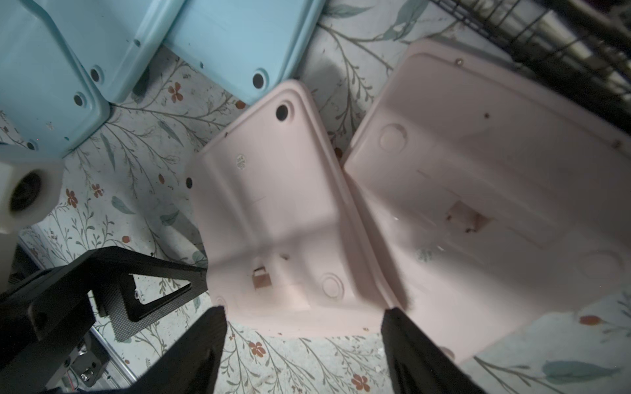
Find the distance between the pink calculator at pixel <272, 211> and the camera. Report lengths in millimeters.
125 mm
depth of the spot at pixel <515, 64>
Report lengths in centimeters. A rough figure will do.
10 cm
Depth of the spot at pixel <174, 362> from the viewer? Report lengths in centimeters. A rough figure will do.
6 cm
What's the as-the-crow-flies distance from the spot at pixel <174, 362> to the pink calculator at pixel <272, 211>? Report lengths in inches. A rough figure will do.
3 in
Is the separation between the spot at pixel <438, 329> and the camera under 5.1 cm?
No
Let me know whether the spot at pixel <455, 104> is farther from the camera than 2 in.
Yes
